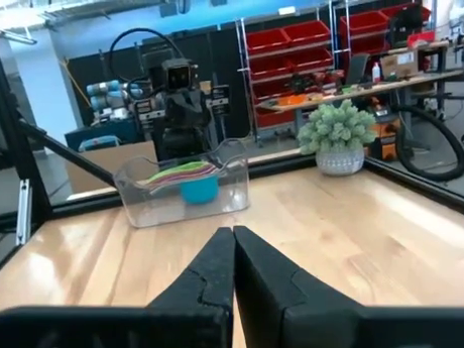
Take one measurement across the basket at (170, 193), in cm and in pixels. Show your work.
True size ≈ 22.3 cm
Edges: (121, 196), (247, 172)
Size in pixels = √((247 − 121)² + (196 − 172)²) = 128 px
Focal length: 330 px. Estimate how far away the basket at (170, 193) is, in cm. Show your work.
Distance = focal length × true size / size in pixels = 330 × 22.3 / 128 = 57.5 cm
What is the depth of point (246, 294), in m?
0.084
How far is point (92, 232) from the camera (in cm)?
63.4
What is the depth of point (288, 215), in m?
0.543
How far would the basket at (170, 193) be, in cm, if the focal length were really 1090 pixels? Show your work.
Distance = focal length × true size / size in pixels = 1090 × 22.3 / 128 = 189.9 cm
